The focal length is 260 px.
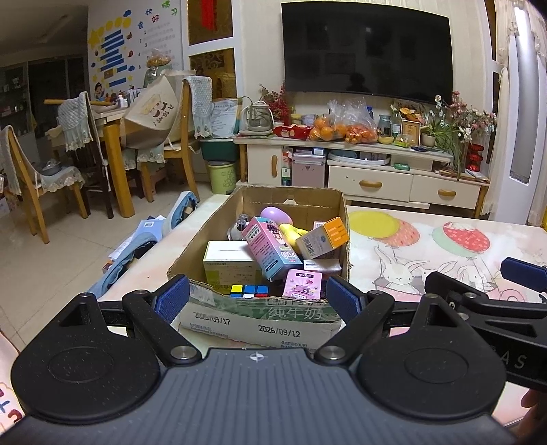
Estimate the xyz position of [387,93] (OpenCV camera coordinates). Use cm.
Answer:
(79.9, -82.6, 131.5)

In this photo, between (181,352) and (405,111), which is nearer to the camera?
(181,352)

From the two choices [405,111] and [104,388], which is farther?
[405,111]

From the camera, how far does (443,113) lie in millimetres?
1233

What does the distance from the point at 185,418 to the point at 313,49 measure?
186.1cm

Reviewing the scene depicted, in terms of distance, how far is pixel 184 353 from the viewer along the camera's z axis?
0.062 metres

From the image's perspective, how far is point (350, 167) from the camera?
1.419m

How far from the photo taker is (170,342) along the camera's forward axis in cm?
6.7

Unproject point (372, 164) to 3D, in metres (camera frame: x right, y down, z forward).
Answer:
(0.659, -0.357, 1.383)

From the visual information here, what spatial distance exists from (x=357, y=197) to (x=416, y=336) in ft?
5.020

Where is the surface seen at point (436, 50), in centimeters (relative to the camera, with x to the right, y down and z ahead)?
(108.5, -107.4, 101.5)

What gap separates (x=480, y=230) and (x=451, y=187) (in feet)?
3.549

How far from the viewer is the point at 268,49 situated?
1608 mm

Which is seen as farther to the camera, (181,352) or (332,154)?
(332,154)

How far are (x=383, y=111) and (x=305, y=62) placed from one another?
0.620m

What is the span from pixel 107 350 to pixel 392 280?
15.00 inches

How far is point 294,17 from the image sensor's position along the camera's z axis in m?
1.334

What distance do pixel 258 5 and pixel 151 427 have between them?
2257mm

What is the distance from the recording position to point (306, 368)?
57mm

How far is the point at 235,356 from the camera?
61 millimetres

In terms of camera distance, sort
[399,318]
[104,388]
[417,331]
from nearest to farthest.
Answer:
[104,388] → [417,331] → [399,318]

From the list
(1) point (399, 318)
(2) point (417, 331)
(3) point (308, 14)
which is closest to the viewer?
(2) point (417, 331)

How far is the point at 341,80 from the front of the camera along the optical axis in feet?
4.663
